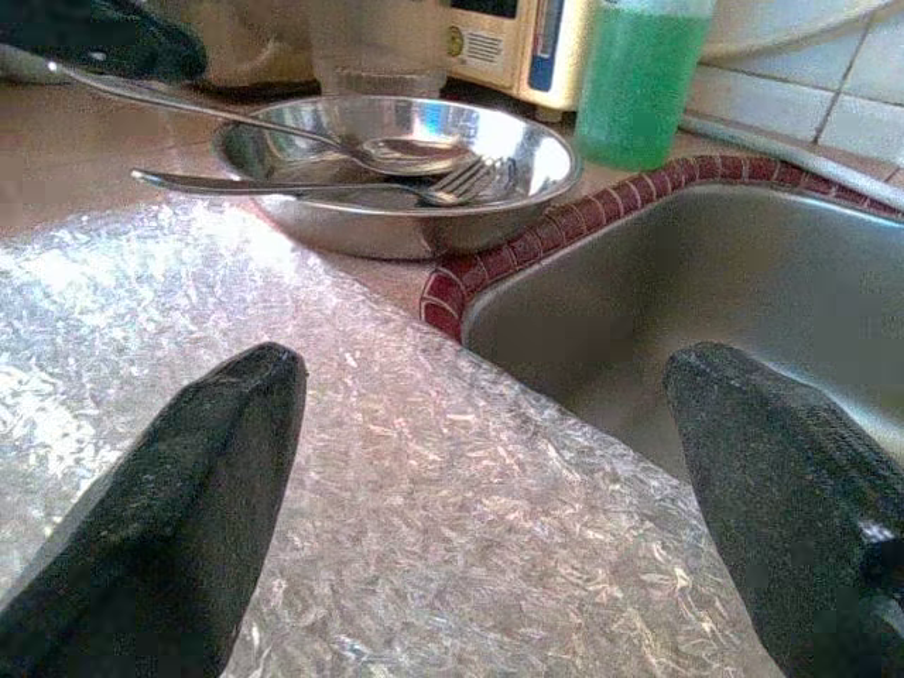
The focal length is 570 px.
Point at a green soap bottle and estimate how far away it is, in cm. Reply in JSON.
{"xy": [647, 41], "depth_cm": 30.3}
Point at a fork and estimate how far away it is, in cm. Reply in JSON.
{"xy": [462, 184], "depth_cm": 29.0}
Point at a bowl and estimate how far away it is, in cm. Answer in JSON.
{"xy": [384, 225], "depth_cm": 20.6}
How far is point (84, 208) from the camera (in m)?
0.25
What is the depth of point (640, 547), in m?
0.11
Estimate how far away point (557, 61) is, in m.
0.35
